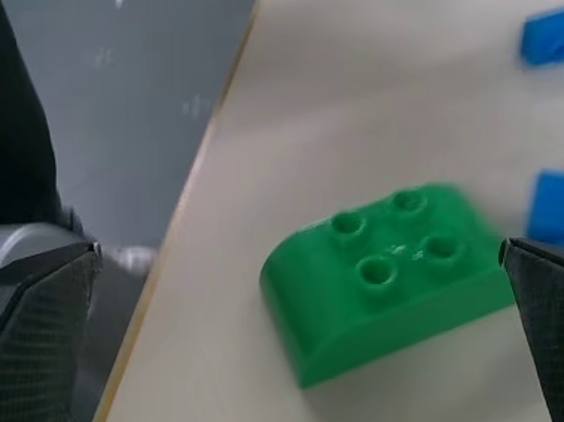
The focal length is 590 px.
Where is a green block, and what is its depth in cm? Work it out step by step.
Location: (398, 271)
Opposite edges: (274, 319), (491, 232)
Size in pixels = √((491 − 274)² + (319 − 232)²) = 234 px
True size ≈ 5.5 cm
Distance from the camera = focal length × true size / size in pixels = 590 × 5.5 / 234 = 13.9 cm
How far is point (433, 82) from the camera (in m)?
0.206
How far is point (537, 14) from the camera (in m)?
0.222
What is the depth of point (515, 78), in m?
0.199
